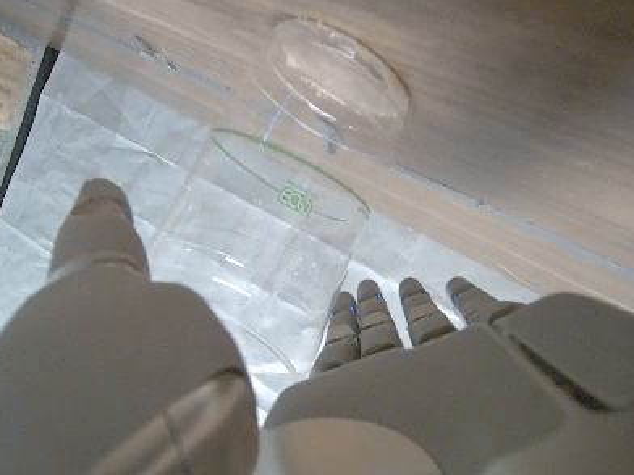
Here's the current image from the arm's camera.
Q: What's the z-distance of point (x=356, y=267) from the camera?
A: 51.6cm
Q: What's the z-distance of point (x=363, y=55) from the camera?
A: 13.2cm
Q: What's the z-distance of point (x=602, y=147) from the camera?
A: 10.9cm
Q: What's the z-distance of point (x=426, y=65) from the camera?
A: 11.7cm
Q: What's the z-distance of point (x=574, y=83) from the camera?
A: 9.1cm
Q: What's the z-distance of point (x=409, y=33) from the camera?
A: 10.7cm
